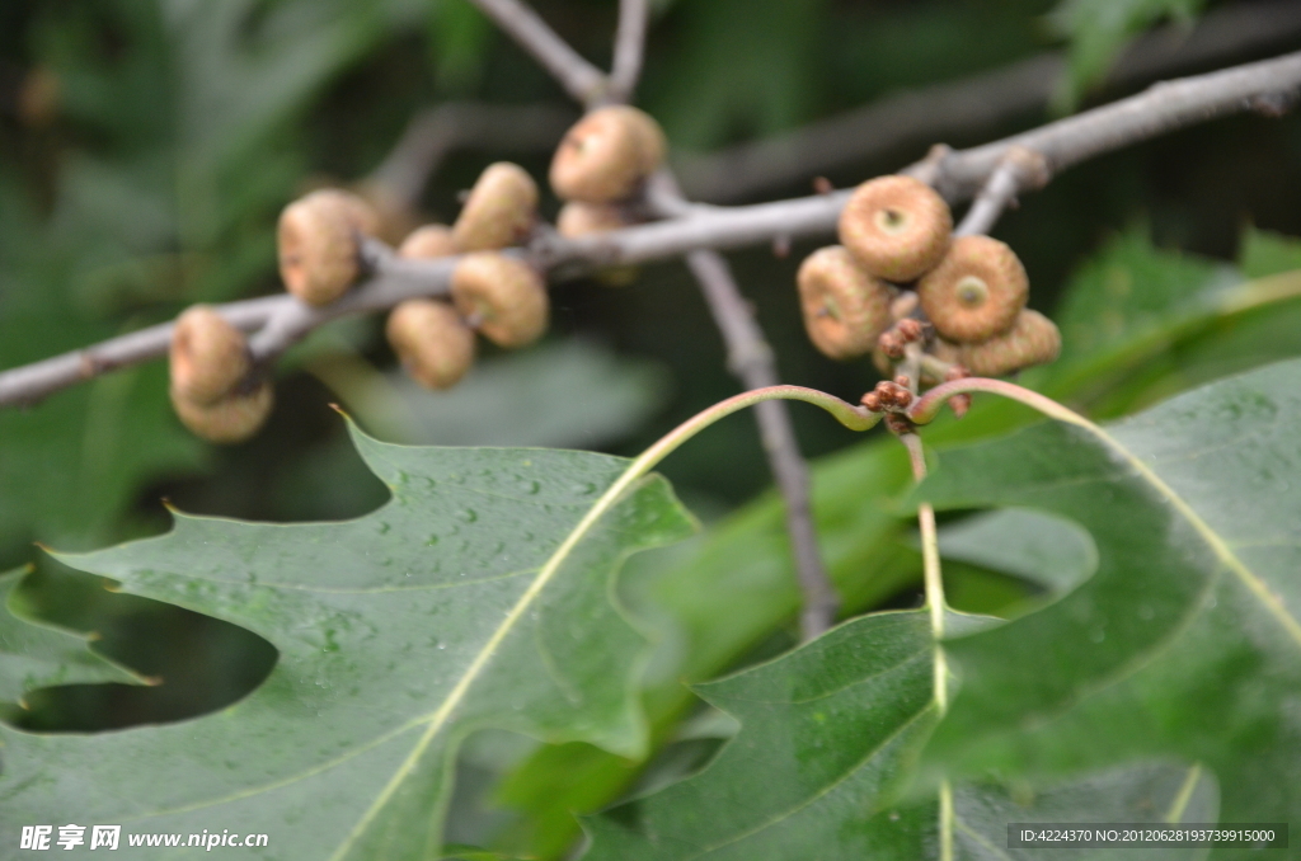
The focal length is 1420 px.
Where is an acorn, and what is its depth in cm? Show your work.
Location: (606, 155)
Edges: (552, 187), (658, 123)
Size in the image = √((658 − 552)² + (187 − 123)²) = 124 px
Real size ≈ 1.4 cm
Distance = focal length × real size ÷ size in the image = 1420 × 1.4 ÷ 124 = 16.0 cm
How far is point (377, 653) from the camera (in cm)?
12.3
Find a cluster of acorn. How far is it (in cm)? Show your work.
Location: (475, 277)
Edges: (170, 390), (662, 153)
Size in the image = √((662 − 170)² + (390 − 153)²) = 546 px
Real size ≈ 5.9 cm
Distance = focal length × real size ÷ size in the image = 1420 × 5.9 ÷ 546 = 15.3 cm
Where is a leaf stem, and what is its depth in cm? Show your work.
Location: (734, 407)
Edges: (606, 492), (879, 414)
Size in the image = √((879 − 606)² + (492 − 414)²) = 284 px
Real size ≈ 2.6 cm
Distance = focal length × real size ÷ size in the image = 1420 × 2.6 ÷ 284 = 13.0 cm
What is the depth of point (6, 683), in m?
0.130
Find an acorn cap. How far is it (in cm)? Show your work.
Location: (323, 244)
Edges: (304, 301), (341, 192)
Size in the image = √((341 − 304)² + (301 − 192)²) = 115 px
Real size ≈ 1.2 cm
Distance = focal length × real size ÷ size in the image = 1420 × 1.2 ÷ 115 = 14.8 cm
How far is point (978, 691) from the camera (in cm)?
10.7
